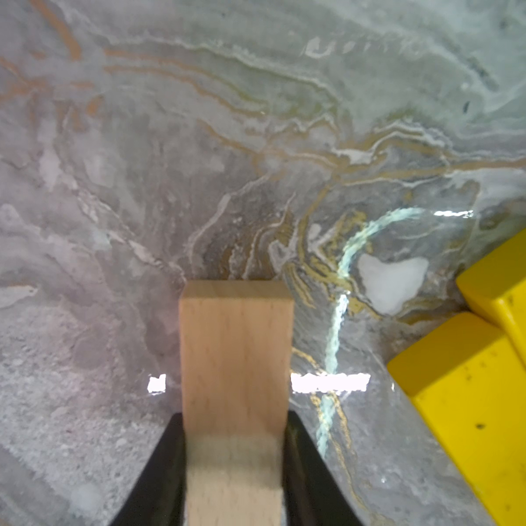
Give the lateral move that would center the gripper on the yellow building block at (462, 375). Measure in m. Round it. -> The lateral offset of the yellow building block at (462, 375) from the gripper fingertips is 0.06m to the right.
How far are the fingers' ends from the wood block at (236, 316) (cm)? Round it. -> The gap between the jaw tips and the wood block at (236, 316) is about 4cm.
